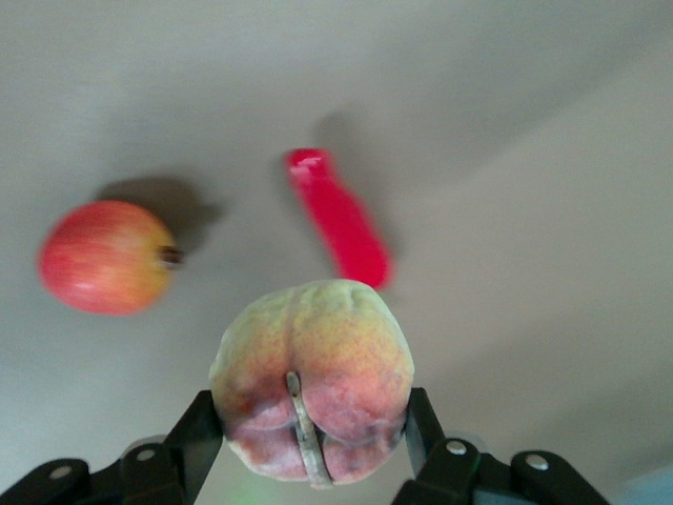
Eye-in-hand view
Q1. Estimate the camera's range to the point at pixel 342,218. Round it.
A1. Close to 29 centimetres.

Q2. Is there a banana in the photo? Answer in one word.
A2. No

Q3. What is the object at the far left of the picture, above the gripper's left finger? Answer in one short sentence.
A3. It is a red and yellow fruit that looks like a small apple or a pomegranate.

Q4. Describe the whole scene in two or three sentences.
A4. A black two-fingered gripper holds a rounded, peach-like fruit with green, yellow and pink colouring and a stem. Beyond it, a red and yellow fruit and a glossy bright pink-red elongated object rest on a plain pale grey surface. Soft shadows fall across the surface, and the background objects are slightly blurry.

